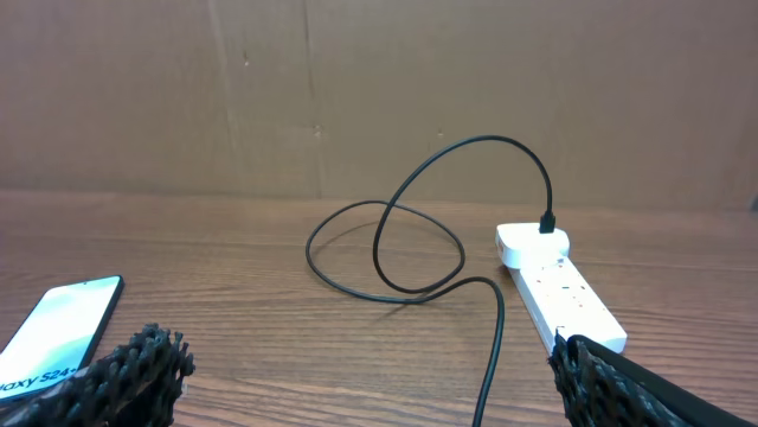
[request] Poking the phone so it moves toward the image's vertical centre line: left or right side?
[reply] Left
[request] Which way should the power strip slide to get closer to the centre of the photo, right or left?
[reply] Left
[request] If the phone were moved slightly rightward in the frame, would it get farther from the power strip in the image?
[reply] No
